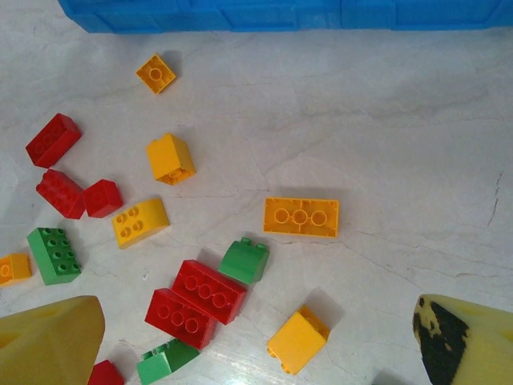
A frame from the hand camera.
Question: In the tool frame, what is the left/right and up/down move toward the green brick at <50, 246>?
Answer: 8.9 inches to the left, 5.2 inches down

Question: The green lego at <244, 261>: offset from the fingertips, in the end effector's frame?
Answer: 0.4 inches to the left, 3.9 inches down, 5.9 inches forward

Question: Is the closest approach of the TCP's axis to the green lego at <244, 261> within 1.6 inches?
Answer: No

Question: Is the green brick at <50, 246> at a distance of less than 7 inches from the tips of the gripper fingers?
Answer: No

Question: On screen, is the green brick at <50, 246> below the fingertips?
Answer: No

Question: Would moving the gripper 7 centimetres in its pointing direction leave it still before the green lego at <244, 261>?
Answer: Yes

